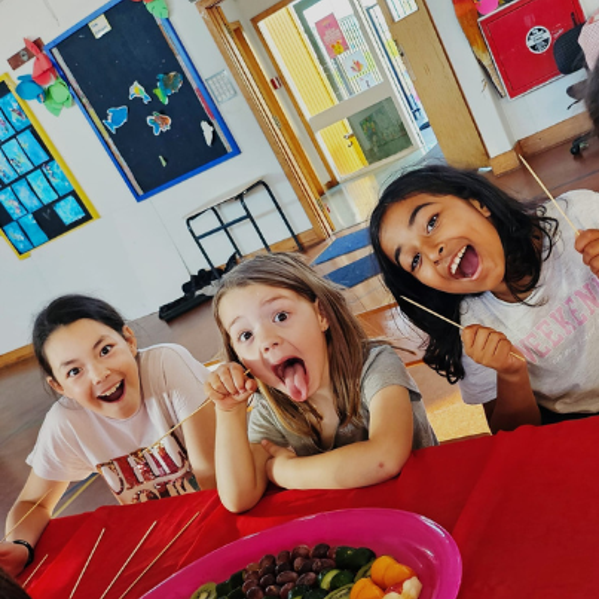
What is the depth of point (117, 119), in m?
6.715
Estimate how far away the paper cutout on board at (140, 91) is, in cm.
655.9
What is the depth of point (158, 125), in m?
6.672
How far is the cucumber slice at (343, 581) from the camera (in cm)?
81.6
